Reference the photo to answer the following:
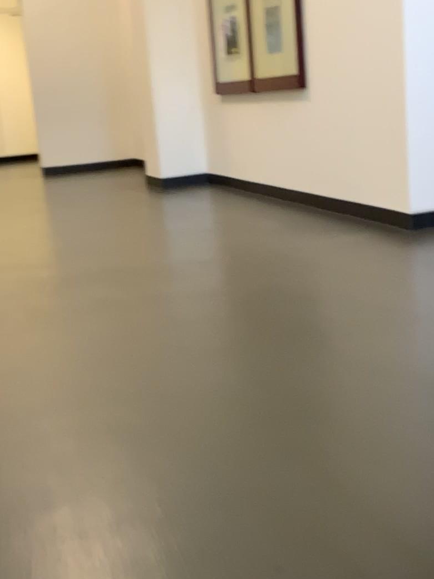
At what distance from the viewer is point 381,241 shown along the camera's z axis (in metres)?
4.59

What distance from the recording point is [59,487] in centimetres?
205

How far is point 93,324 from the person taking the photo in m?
3.48

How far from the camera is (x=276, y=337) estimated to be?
312 centimetres

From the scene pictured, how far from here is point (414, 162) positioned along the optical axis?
4780mm

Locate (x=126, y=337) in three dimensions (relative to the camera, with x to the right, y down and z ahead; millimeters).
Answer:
(-328, 174, 3278)

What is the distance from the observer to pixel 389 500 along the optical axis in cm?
185

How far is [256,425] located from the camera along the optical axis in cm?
234

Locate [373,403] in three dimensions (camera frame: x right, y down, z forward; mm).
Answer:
(419, 307, 2408)

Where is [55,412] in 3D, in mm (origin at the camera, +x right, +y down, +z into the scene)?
(-458, 350, 2566)

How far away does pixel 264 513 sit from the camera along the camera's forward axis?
1842 millimetres

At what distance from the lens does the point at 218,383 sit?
2.71m
